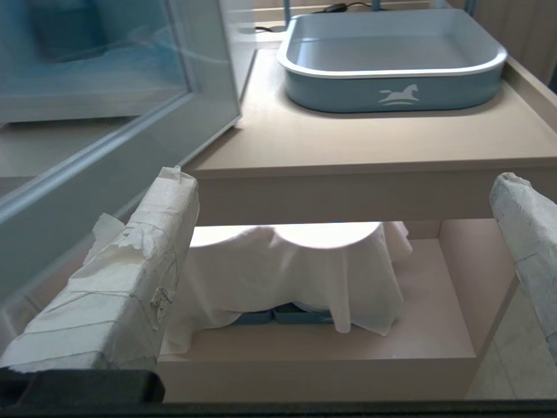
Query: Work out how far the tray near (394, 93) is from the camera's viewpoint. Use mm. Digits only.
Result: 512
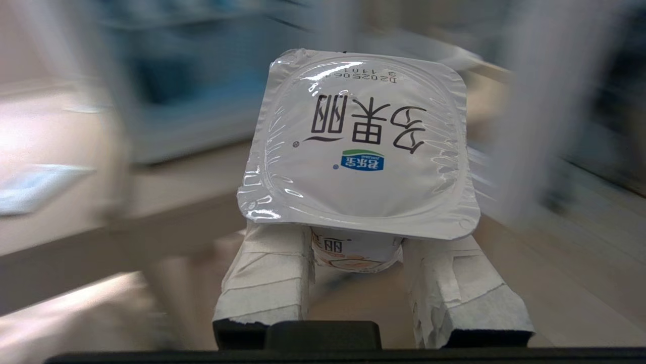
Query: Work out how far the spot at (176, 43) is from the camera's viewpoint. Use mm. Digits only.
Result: 593
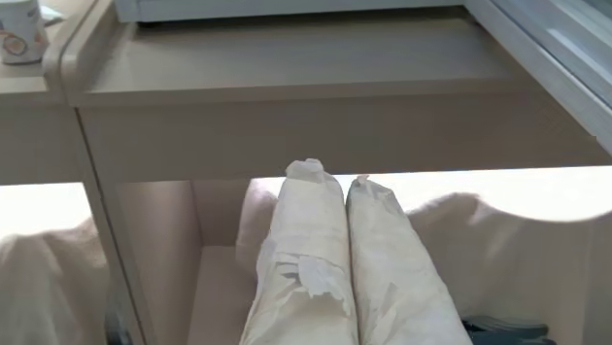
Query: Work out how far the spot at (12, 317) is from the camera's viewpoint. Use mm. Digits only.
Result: 830
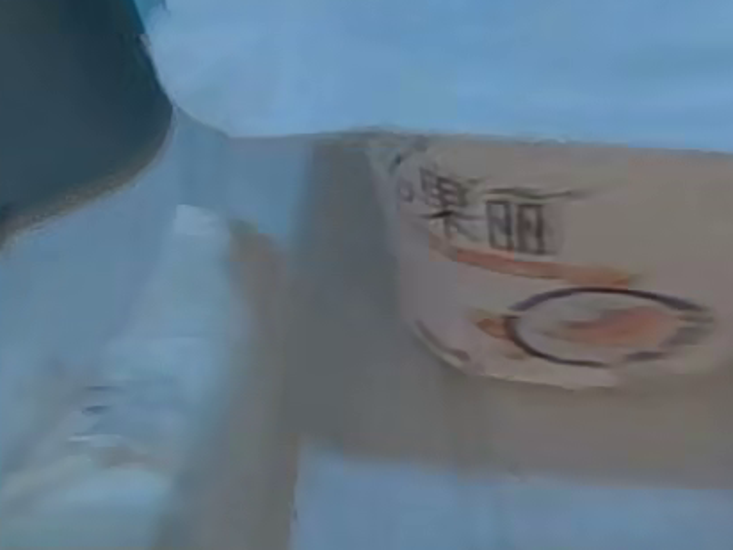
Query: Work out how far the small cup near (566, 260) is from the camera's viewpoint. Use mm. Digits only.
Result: 109
